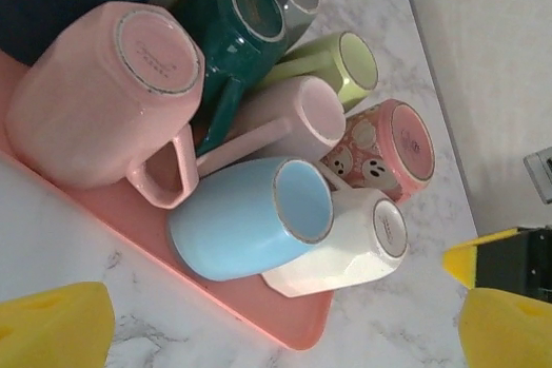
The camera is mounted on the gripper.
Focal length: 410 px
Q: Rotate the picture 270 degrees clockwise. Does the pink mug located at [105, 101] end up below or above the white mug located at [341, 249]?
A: below
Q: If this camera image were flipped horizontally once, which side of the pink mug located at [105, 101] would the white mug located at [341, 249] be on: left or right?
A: left
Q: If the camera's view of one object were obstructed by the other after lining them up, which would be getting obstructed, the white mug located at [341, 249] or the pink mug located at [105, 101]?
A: the white mug
